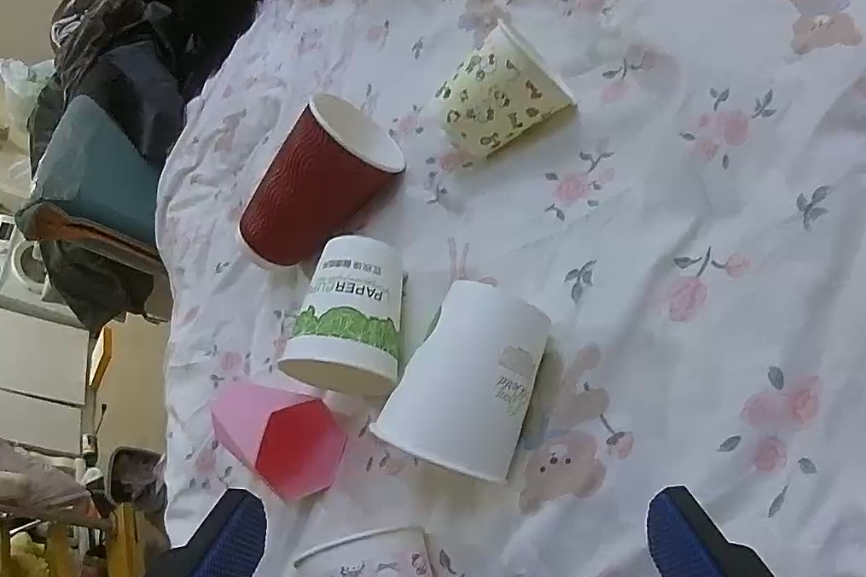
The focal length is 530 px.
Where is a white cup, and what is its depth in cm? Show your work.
Pixel: (460, 401)
Endpoints: (435, 462), (498, 288)
Size in pixels = √((498 − 435)² + (462 − 288)²) = 185 px
True size ≈ 8.1 cm
Distance from the camera = focal length × true size / size in pixels = 530 × 8.1 / 185 = 23.2 cm
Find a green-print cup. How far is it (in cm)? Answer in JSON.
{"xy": [502, 89], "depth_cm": 27.1}
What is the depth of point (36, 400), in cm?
195.3
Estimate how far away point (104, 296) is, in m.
0.874
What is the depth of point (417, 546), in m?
0.245
